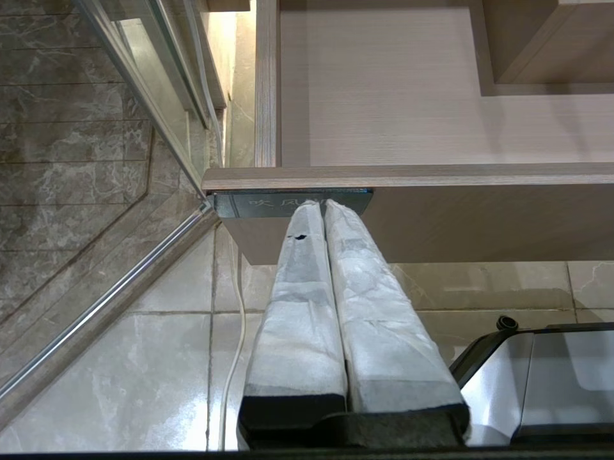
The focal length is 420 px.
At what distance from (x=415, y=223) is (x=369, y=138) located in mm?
180

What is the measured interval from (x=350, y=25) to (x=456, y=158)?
0.670 feet

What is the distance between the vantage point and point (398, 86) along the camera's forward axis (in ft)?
1.562

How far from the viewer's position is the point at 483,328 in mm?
654

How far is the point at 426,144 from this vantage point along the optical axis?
17.97 inches

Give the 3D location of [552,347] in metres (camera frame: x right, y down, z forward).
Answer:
(0.240, 0.116, 0.418)

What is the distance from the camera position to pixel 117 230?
25.48 inches

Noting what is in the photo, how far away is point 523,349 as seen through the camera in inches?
16.41

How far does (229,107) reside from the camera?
740 millimetres

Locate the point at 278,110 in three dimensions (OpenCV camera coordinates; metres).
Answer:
(-0.025, -0.099, 0.345)

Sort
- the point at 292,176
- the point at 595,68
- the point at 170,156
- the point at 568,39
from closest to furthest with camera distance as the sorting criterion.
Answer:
the point at 292,176, the point at 568,39, the point at 595,68, the point at 170,156

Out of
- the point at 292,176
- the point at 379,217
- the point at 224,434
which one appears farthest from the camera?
the point at 224,434

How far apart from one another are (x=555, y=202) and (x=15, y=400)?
69.2cm

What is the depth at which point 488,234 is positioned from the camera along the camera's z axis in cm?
33.7

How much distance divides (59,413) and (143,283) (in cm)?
22.0

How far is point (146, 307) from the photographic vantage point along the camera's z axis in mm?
629

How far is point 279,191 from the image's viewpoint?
0.245m

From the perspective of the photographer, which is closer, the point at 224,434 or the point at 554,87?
the point at 554,87

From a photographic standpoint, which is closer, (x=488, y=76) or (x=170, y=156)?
(x=488, y=76)

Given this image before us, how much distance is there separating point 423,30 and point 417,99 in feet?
0.308

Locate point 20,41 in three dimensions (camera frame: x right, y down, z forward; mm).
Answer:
(-528, -348, 738)

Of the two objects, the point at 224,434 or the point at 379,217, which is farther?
the point at 224,434

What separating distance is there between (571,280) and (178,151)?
0.631 m
